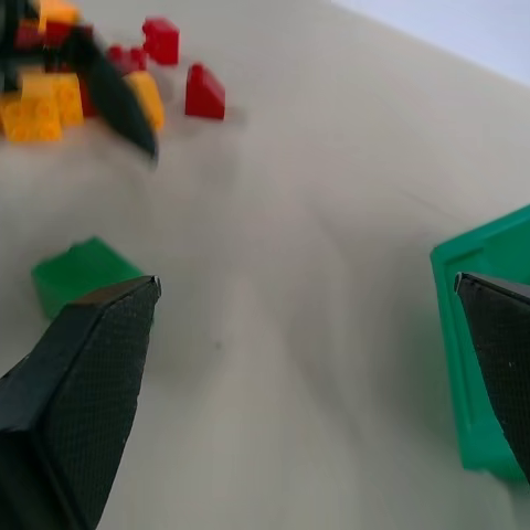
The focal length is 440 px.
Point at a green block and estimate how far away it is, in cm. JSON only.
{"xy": [88, 267], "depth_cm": 18.6}
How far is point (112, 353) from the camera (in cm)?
7.4
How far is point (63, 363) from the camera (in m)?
0.062
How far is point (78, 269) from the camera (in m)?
0.184
